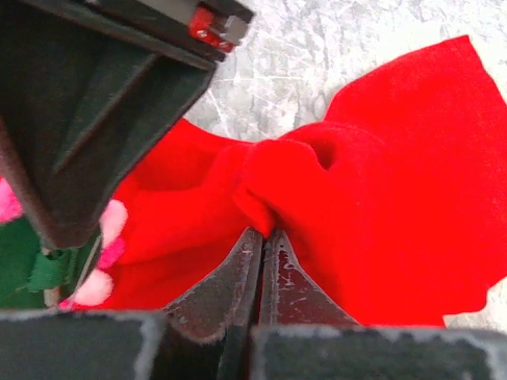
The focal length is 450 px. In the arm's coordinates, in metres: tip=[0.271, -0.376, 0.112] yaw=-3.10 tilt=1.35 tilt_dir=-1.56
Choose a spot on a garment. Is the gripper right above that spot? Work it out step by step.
Garment: pixel (409, 162)
Spot straight below the gripper: (249, 297)
Error right in the picture ≈ 0.095 m
Error up in the picture ≈ 0.086 m
Picture right, in the arm's axes = (cos(yaw), sin(yaw)) = (cos(-3.10), sin(-3.10)) = (-0.999, -0.042)
Picture up, in the arm's axes = (-sin(yaw), cos(yaw)) = (0.042, -0.999)
Move = error right × picture right + error up × picture up = 0.095 × (-0.999, -0.042) + 0.086 × (0.042, -0.999) = (-0.091, -0.090) m
New position = tip + move = (0.271, -0.376) + (-0.091, -0.090) = (0.180, -0.466) m
Distance to move = √((-0.091)² + (-0.090)²) = 0.128 m
Lined up (within 0.02 m)? 0.128 ≥ 0.02, so no
